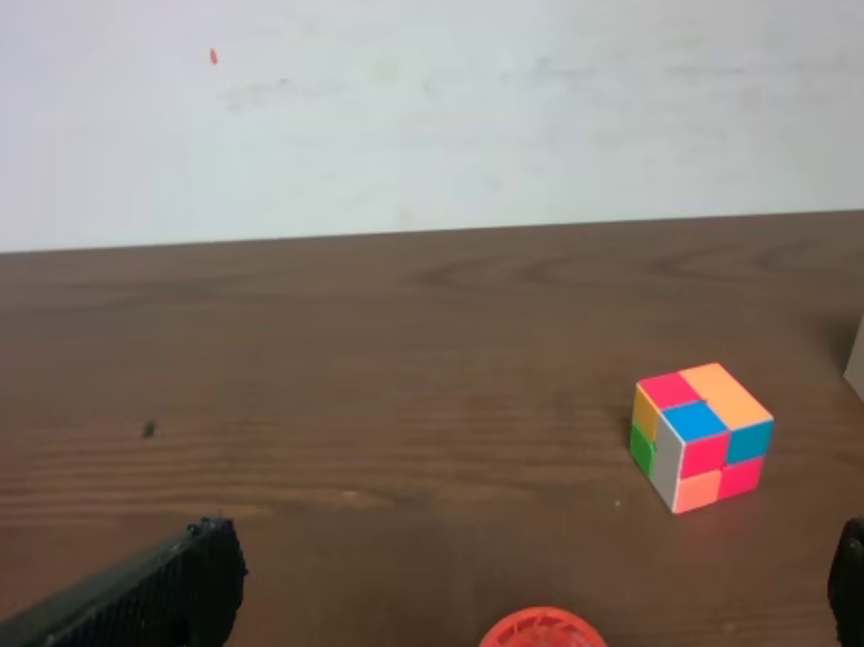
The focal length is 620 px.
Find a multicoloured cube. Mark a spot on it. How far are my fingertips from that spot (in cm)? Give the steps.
Where the fingertips would meet: pixel (520, 552), depth ≈ 9.5 cm
Multicoloured cube: pixel (702, 425), depth ≈ 29.1 cm
Ahead = object depth - fingertip depth = 29.1 - 9.5 = 19.6 cm
Right of the fingertips ≈ 8.3 cm
Down from the fingertips ≈ 1.0 cm
Total distance = √(ahead² + right² + down²) = √(19.6² + 8.3² + 1.0²) = 21.3 cm
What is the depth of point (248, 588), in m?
0.28
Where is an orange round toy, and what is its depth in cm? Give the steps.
Location: (541, 644)
Edges: (481, 641), (604, 641)
Size in pixels = 604 - 481 = 123 px
True size ≈ 4.6 cm
Depth = focal length · true size / size in pixels = 620 · 4.6 / 123 = 23.2 cm
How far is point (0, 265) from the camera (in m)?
0.57
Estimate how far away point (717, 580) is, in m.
0.28
